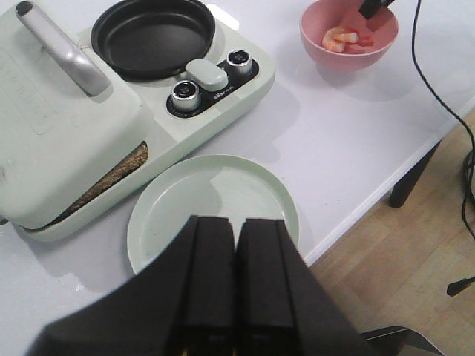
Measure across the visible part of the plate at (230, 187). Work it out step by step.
True size ≈ 17.7 cm
Edges: (130, 221), (288, 193)
Apparent size = √((288 - 130)² + (221 - 193)²) = 160 px
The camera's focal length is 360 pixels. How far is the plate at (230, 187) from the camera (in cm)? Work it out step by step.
Distance from the camera = focal length · true size / apparent size = 360 · 17.7 / 160 = 39.8 cm
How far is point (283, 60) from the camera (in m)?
0.56
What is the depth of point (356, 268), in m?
1.18
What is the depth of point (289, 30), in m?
0.60
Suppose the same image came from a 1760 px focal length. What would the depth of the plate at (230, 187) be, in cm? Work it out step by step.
Distance from the camera = focal length · true size / apparent size = 1760 · 17.7 / 160 = 194.7 cm
